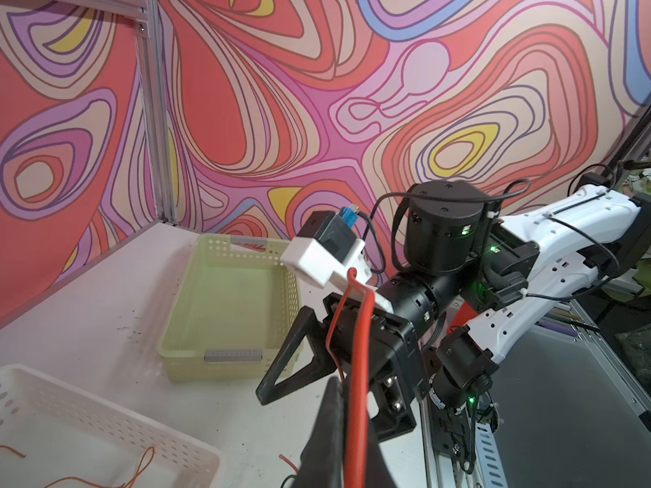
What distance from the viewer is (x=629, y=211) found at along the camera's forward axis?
320 mm

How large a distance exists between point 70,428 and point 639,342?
3122mm

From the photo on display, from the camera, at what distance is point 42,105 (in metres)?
0.478

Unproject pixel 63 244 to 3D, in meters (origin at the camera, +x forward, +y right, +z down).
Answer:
(0.571, -0.518, 0.001)

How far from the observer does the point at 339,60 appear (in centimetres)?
55.2

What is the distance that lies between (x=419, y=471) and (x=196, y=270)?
1.738 feet

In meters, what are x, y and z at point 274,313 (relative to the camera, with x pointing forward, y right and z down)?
(0.594, -0.108, 0.139)

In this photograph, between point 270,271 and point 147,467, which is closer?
point 147,467

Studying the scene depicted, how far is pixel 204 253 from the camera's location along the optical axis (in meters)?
0.641

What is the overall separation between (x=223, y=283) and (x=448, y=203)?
0.540m

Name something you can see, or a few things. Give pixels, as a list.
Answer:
- red cable [355, 422]

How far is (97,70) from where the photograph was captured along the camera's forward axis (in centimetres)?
54.1

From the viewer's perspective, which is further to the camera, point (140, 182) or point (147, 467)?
point (140, 182)

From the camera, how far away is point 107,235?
0.663 m

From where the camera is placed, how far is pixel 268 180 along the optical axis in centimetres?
71.6

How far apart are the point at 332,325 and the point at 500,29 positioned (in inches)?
23.11

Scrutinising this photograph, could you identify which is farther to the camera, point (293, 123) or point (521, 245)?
point (293, 123)

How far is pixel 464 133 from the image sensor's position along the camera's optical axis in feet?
1.868
